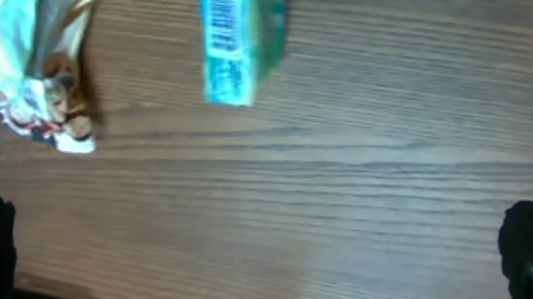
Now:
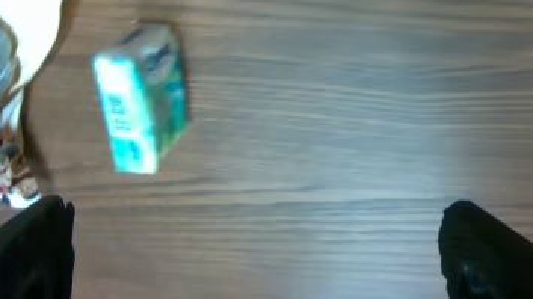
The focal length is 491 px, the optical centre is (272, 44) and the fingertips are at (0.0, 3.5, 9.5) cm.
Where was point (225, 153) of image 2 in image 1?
[320, 99]
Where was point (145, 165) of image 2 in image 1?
[242, 95]
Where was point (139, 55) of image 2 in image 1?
out of view
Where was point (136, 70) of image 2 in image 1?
out of view
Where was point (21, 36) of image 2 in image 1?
out of view
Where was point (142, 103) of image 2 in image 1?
[251, 16]
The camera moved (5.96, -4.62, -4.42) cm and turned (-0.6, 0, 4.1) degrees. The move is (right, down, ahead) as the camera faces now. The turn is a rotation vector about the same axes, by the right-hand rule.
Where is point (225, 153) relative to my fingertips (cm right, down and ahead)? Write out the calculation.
In image 1: (320, 99)
Lens distortion: small
With the camera's turn undone = (320, 99) rotated by (0.6, 0, -4.1) degrees = (324, 90)
Disparity in x = 324 - 225 = 99 px
Pixels from centre = 324 - 272 = 52 px
Depth = (focal length * move right - pixels from centre * move ahead) / disparity = (491 * 5.96 - 52 * (-4.42)) / 99 = (2926.36 - (-229.84)) / 99 = 3156.2 / 99 = 31.9 cm
Right of the camera = (x - centre x) * depth / focal length = (225 - 272) * 31.9 / 491 = -3.1 cm
Down from the camera = (y - centre y) * depth / focal length = (153 - 44) * 31.9 / 491 = 7.1 cm
From the fingertips = (right, down, depth) - fingertips = (-3.1, 7.1, 31.9) - (0.0, 3.5, 9.5) = (-3.1, 3.6, 22.4) cm
Between the fingers? no
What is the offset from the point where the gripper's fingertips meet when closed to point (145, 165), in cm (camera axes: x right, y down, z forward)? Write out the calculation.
In image 1: (242, 95)
Lens distortion: small
With the camera's turn undone = (242, 95) rotated by (0.6, 0, -4.1) degrees = (246, 92)
Disparity in x = 246 - 145 = 101 px
Pixels from centre = 246 - 272 = -26 px
Depth = (focal length * move right - pixels from centre * move ahead) / disparity = (491 * 5.96 - (-26) * (-4.42)) / 101 = (2926.36 - 114.92) / 101 = 2811.44 / 101 = 27.8 cm
Right of the camera = (x - centre x) * depth / focal length = (145 - 272) * 27.8 / 491 = -7.2 cm
Down from the camera = (y - centre y) * depth / focal length = (165 - 44) * 27.8 / 491 = 6.9 cm
From the fingertips = (right, down, depth) - fingertips = (-7.2, 6.9, 27.8) - (0.0, 3.5, 9.5) = (-7.2, 3.4, 18.3) cm
Between the fingers? no
